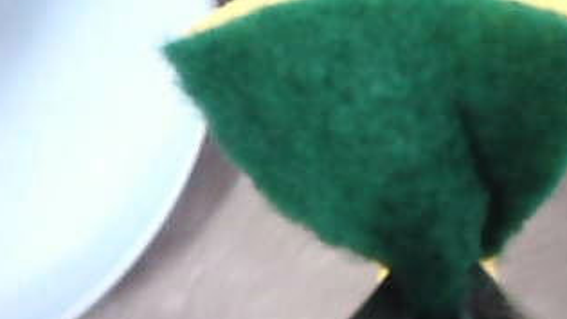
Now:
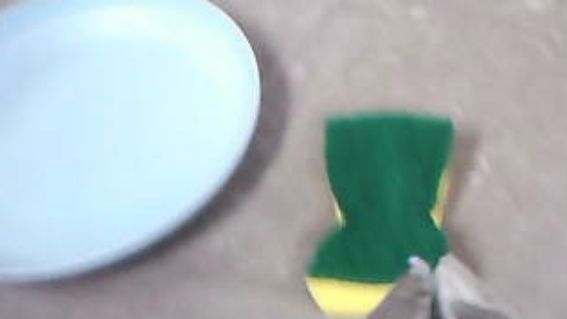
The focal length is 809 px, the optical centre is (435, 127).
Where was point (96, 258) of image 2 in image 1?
out of view
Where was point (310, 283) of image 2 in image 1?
out of view
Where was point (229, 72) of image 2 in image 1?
out of view
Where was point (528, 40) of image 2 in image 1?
out of view
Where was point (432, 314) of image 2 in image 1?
on the gripper
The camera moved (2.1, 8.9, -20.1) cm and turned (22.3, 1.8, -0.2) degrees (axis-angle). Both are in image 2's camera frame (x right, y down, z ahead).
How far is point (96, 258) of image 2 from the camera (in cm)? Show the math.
Same point in image 1: out of view, so can't triangulate
Depth by eye: about 38.5 cm
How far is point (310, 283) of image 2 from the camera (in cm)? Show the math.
Same point in image 1: out of view, so can't triangulate
Depth by eye: about 37.3 cm
